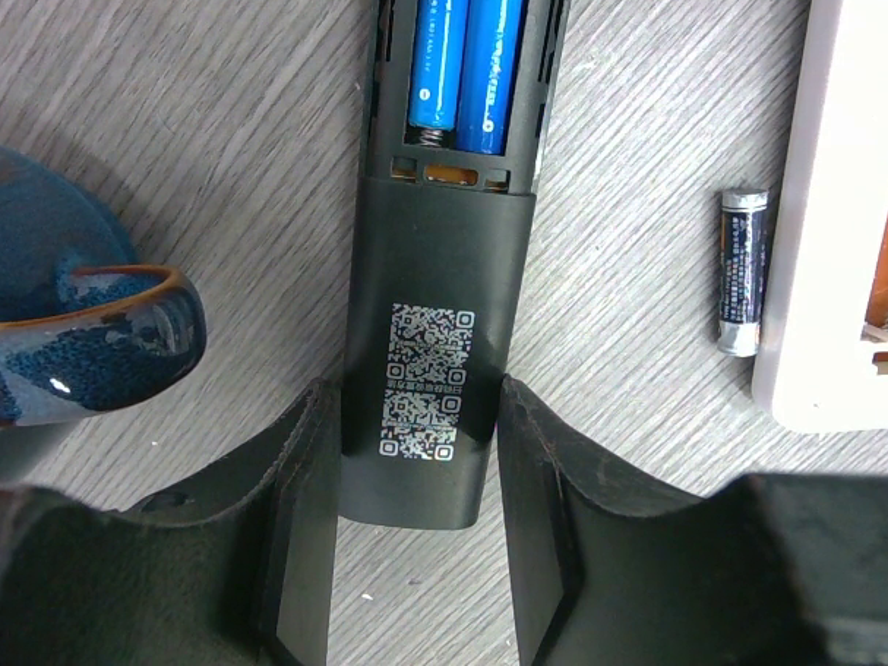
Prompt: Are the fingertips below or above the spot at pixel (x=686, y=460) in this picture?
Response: In the picture, the fingertips are above the spot at pixel (x=686, y=460).

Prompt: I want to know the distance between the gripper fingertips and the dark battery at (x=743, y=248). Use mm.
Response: My estimate: 87 millimeters.

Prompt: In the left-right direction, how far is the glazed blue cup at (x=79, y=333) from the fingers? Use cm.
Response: Around 4 centimeters left.

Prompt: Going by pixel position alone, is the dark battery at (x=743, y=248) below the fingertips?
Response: No.

